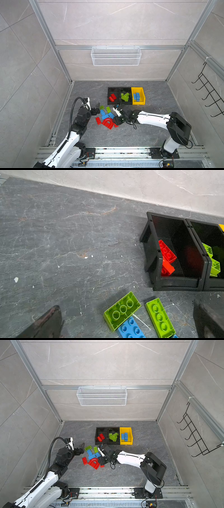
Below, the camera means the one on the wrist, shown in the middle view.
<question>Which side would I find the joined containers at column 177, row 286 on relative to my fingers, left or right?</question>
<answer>Right.</answer>
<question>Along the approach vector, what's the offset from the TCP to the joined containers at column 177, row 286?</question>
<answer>About 0.157 m.</answer>
